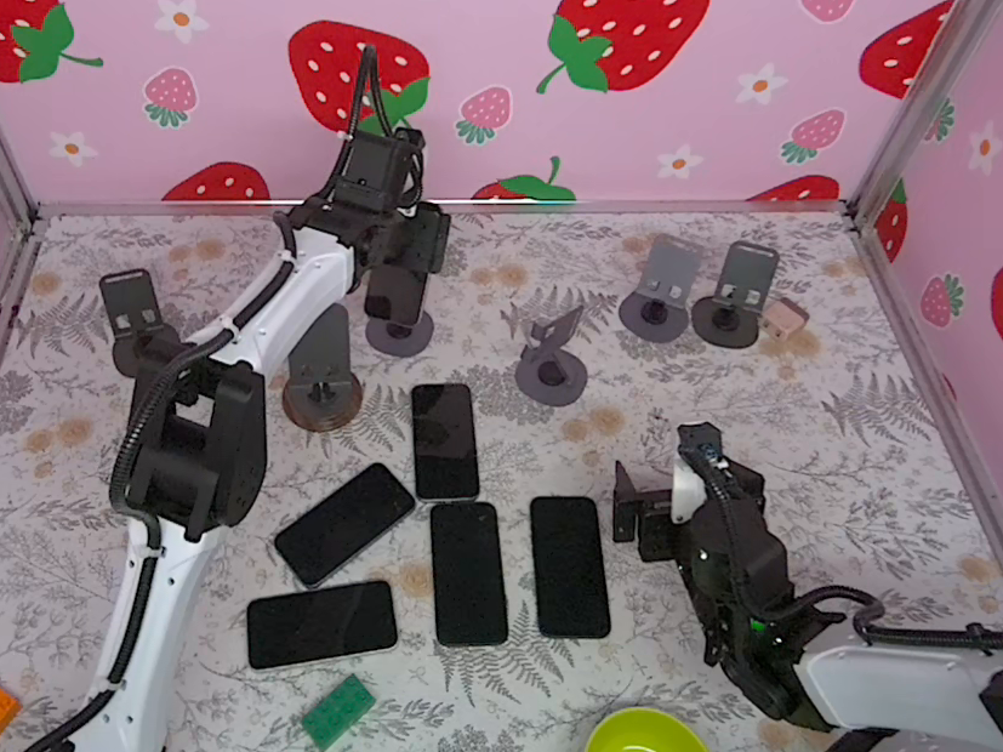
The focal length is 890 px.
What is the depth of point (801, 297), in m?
1.140
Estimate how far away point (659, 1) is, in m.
1.044
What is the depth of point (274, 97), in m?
1.133
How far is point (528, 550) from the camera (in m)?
0.918
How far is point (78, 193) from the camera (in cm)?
124.5
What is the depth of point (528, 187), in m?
1.246
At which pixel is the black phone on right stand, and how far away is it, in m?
(569, 585), 0.894 m
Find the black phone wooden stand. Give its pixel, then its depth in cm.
(371, 501), 95.2 cm
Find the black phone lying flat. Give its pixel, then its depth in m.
(469, 610), 0.881 m
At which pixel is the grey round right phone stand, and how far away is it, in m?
(656, 308), 1.104 m
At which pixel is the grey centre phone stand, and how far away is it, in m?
(547, 370), 1.043 m
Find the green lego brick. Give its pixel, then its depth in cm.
(346, 706), 81.0 cm
